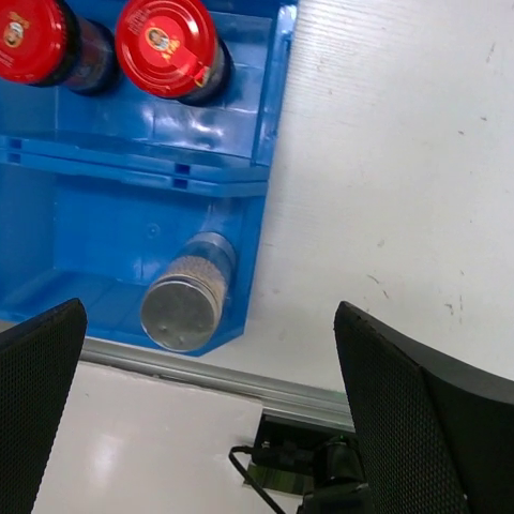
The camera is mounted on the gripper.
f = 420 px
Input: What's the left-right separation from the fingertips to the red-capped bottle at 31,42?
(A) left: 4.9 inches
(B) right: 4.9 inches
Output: A
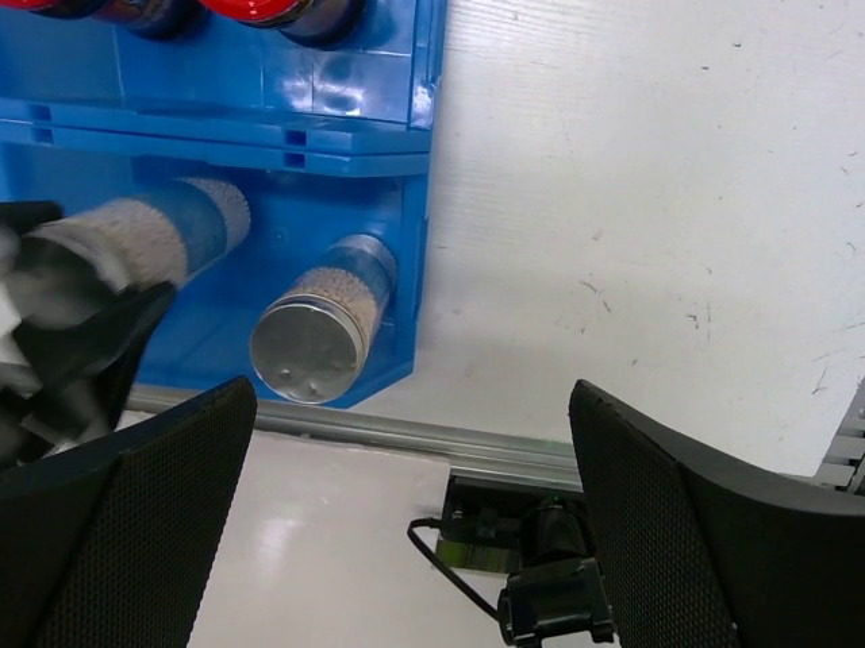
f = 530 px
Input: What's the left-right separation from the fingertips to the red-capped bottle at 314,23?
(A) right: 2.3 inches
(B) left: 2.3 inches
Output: B
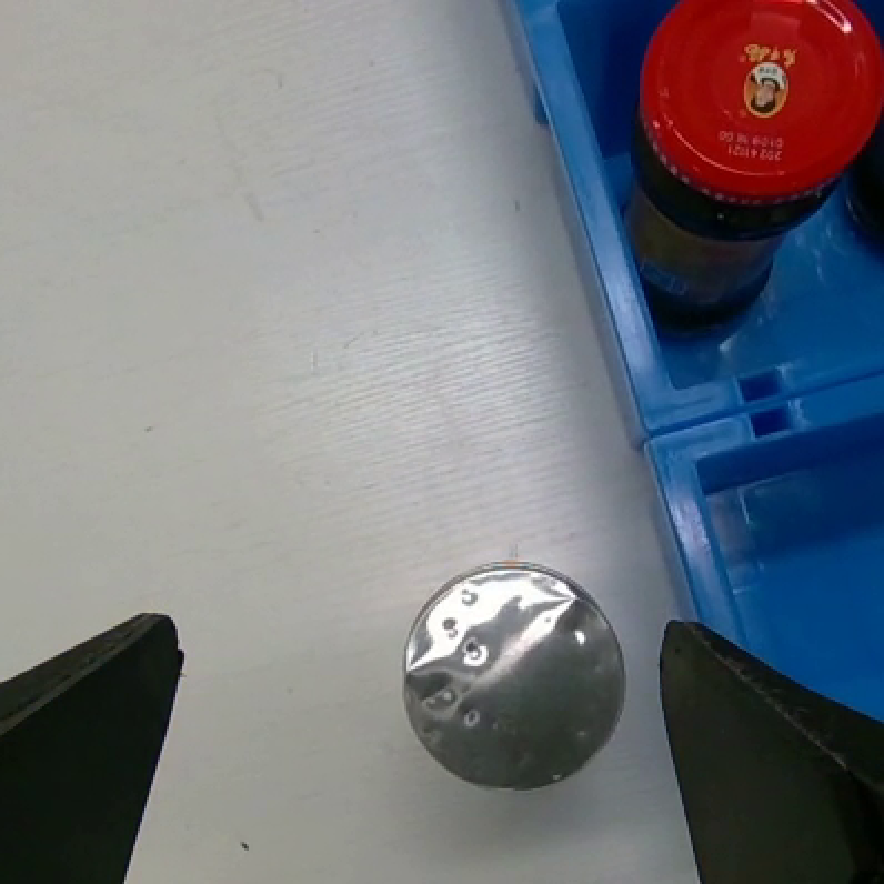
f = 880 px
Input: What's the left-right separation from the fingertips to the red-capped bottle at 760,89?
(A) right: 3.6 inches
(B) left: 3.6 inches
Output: A
